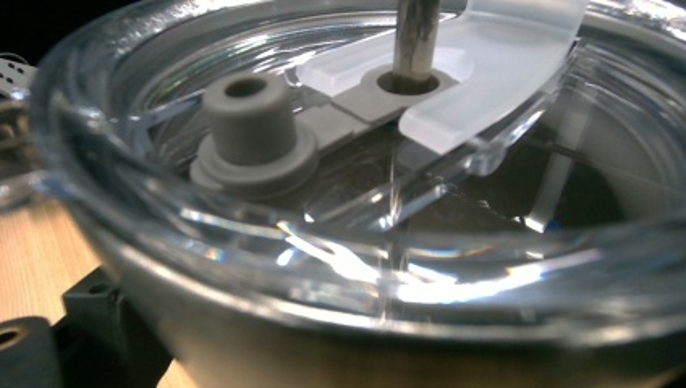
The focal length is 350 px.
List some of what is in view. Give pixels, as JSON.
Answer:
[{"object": "clear lid", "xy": [340, 243]}, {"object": "straw", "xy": [416, 36]}]

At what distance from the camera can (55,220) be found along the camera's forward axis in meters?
0.351

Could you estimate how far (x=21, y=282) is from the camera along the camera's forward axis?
0.984 ft

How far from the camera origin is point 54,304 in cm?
28.6

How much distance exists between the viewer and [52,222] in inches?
13.78
